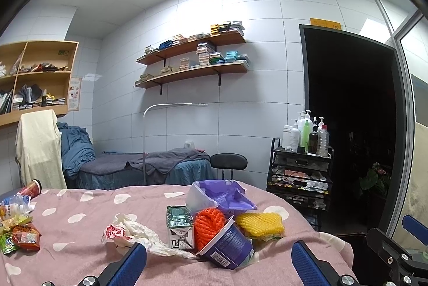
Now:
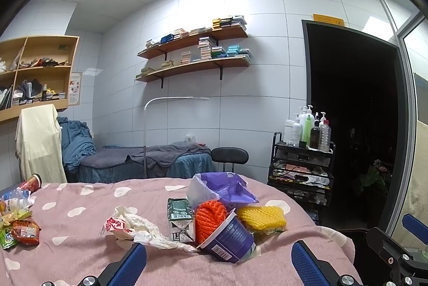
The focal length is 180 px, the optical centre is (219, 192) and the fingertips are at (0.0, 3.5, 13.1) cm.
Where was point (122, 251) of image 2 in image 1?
[122, 255]
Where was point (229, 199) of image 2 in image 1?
[227, 206]
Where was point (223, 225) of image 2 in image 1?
[221, 233]
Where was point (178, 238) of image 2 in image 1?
[178, 245]
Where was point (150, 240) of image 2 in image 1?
[150, 247]
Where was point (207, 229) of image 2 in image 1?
[205, 236]
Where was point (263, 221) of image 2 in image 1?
[262, 227]
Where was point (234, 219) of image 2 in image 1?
[232, 227]
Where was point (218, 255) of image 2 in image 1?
[217, 261]
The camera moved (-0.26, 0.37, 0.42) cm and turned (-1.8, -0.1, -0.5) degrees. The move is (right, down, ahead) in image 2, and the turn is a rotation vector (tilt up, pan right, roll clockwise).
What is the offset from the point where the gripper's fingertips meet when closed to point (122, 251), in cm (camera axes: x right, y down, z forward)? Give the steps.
Same point in image 1: (122, 255)
Lens distortion: too large to triangulate
Estimated depth: about 26.3 cm
Right of the camera: about -16.5 cm
Down from the camera: about 10.2 cm
Offset = (right, down, depth) - fingertips = (-16.5, 10.2, 26.3) - (0.0, 3.5, 13.1) = (-16.5, 6.7, 13.2) cm
Is that point where the fingertips would close? no
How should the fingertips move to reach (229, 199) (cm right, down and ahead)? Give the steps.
Same point in image 1: (227, 206)
Lens distortion: small
With the camera's turn undone = (227, 206) rotated by (1.8, 0.1, 0.5) degrees = (227, 200)
Disparity in x = 227 - 229 = -2 px, too small to triangulate
Estimated depth: about 35.3 cm
Right of the camera = (x - centre x) * depth / focal length = (229 - 219) * 35.3 / 180 = 2.0 cm
Down from the camera = (y - centre y) * depth / focal length = (199 - 192) * 35.3 / 180 = 1.4 cm
Offset = (right, down, depth) - fingertips = (2.0, 1.4, 35.3) - (0.0, 3.5, 13.1) = (2.0, -2.1, 22.2) cm
Is that point where the fingertips would close? no
